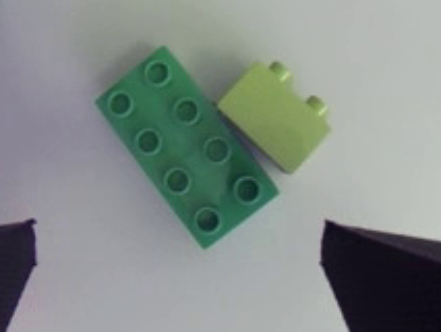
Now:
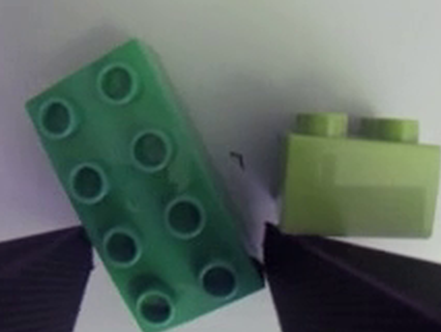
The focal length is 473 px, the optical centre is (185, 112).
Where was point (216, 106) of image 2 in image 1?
[201, 78]
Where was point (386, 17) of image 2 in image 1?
[315, 12]
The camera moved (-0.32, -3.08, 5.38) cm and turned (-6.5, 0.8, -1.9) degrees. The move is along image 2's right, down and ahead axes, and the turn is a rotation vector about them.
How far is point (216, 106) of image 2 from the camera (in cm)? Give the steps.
Match in image 1: (201, 78)
Lens distortion: small
With the camera's turn undone = (201, 78) rotated by (6.5, -0.8, 1.9) degrees = (197, 24)
Parallax in y = 24 - 106 = -82 px
Pixels from centre = 24 - 112 = -88 px
Depth = (focal length * move down - pixels from centre * move ahead) / parallax = (473 * (-3.08) - (-88) * 5.38) / (-82) = (-1456.84 - (-473.44)) / (-82) = -983.4 / (-82) = 12.0 cm
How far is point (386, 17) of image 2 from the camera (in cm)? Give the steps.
Match in image 1: (315, 12)
Lens distortion: too large to triangulate
Estimated depth ≈ 11.2 cm
